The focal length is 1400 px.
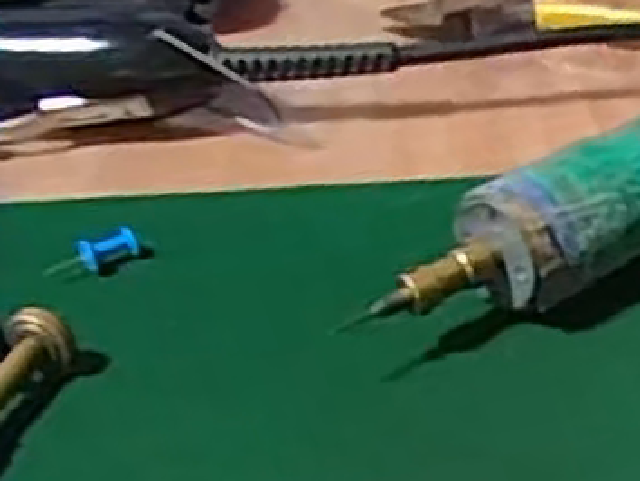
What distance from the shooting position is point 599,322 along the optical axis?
0.29 meters

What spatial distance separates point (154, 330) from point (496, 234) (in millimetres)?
79

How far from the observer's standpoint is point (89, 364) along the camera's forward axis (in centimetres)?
30.0

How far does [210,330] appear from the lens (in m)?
0.31

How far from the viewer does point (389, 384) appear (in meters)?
0.28

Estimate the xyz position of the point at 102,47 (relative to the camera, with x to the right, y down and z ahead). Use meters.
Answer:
(-0.058, -0.051, 0.378)

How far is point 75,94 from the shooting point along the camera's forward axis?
37.9 cm

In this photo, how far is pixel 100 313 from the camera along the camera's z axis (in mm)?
315

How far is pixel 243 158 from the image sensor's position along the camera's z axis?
0.38m

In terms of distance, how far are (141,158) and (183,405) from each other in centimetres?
11.5

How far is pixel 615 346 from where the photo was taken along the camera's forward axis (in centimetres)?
28.6

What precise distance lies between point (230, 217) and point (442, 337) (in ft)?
0.25

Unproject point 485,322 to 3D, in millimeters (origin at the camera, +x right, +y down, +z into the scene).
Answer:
(35, 17, 293)

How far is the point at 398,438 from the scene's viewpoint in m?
0.27

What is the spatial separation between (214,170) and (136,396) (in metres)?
0.11

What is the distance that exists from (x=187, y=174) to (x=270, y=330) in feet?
0.31

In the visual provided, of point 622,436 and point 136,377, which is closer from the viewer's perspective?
point 622,436

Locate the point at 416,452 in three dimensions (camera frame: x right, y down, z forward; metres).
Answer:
(0.019, 0.041, 0.267)
